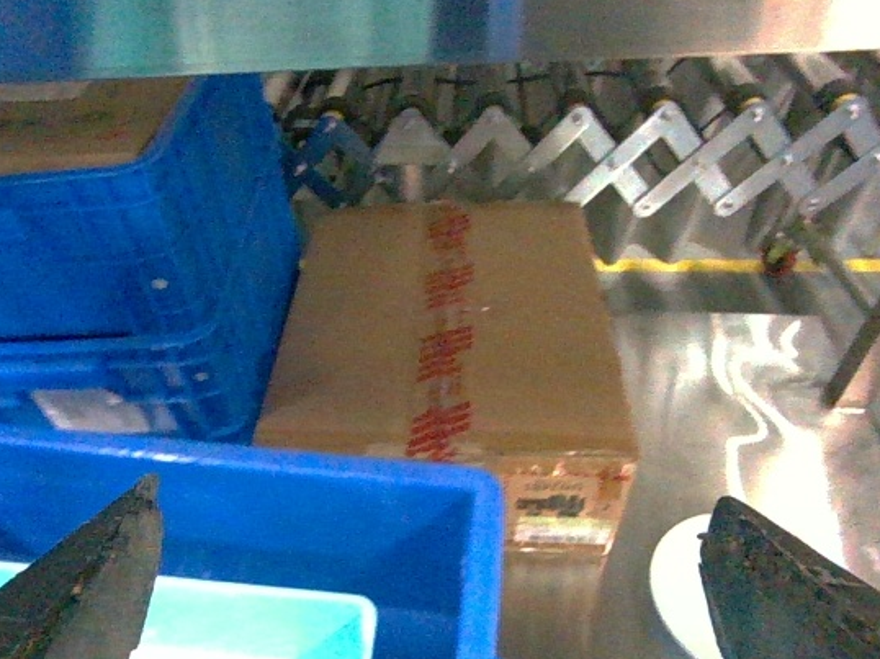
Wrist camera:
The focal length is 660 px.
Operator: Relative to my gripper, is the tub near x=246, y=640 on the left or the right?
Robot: left
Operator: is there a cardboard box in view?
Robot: Yes, there's a taped cardboard box near the middle.
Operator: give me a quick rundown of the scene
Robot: A closed carton sits on a shiny floor, with blue plastic crates to its left and another open blue container in front. Behind it is a metal criss-cross frame that looks like an expandable roller conveyor. Two dark gripper fingers poke in at the bottom corners.
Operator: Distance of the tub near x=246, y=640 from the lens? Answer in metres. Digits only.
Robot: 0.485
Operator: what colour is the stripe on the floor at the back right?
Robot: The stripe is yellow.
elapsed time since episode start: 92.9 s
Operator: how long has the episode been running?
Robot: It's been running for 92.9 s.
